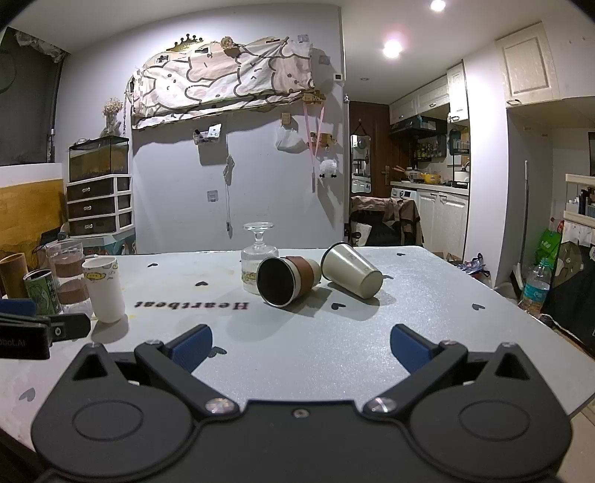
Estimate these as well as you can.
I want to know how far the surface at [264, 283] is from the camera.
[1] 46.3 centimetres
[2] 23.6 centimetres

[1] 46.3 centimetres

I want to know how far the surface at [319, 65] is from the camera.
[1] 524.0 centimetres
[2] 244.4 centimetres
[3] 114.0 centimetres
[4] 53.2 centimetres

[3] 114.0 centimetres

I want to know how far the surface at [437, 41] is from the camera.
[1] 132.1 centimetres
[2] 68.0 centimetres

[1] 132.1 centimetres

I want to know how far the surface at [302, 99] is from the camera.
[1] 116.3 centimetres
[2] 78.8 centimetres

[1] 116.3 centimetres

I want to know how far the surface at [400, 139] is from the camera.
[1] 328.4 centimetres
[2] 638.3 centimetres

[1] 328.4 centimetres

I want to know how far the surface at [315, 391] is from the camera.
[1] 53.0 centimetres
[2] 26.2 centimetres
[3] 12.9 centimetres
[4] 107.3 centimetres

[2] 26.2 centimetres

